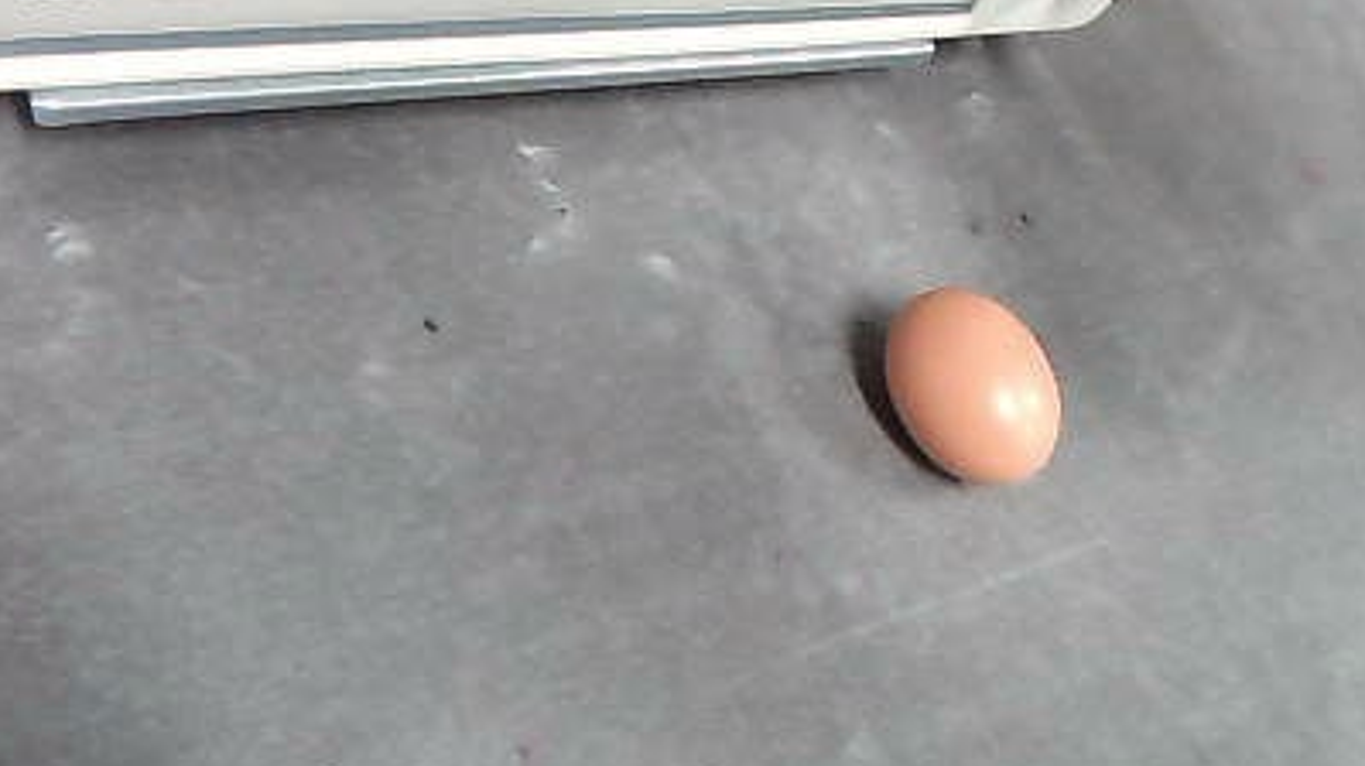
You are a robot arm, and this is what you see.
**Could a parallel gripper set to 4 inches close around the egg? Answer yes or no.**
Yes

